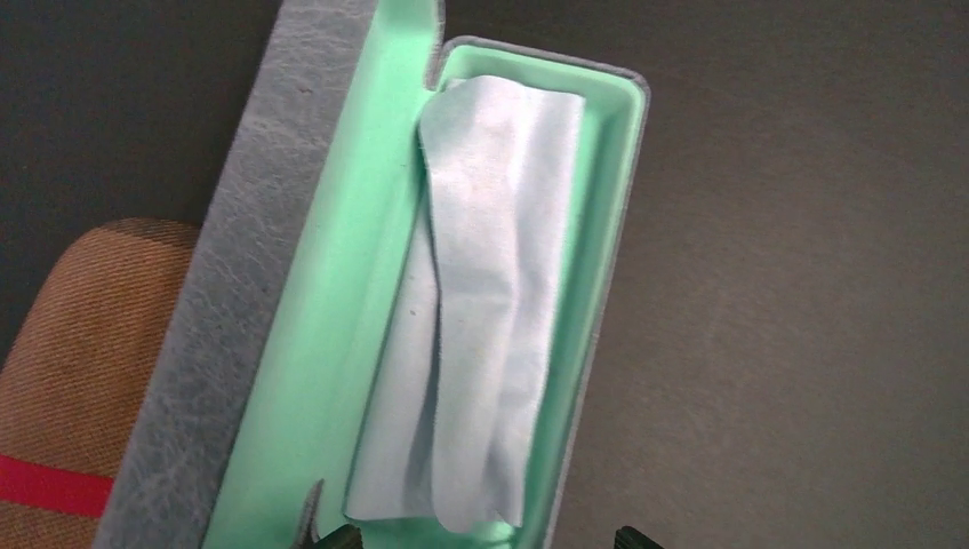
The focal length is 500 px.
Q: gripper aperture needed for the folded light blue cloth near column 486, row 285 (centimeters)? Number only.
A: 4.7
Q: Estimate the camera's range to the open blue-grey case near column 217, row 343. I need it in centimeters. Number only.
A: 7.9
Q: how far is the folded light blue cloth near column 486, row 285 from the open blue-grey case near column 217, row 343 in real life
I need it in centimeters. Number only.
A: 8.2
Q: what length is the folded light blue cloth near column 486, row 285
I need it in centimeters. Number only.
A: 13.0
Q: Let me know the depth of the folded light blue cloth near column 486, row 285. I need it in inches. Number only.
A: 5.8
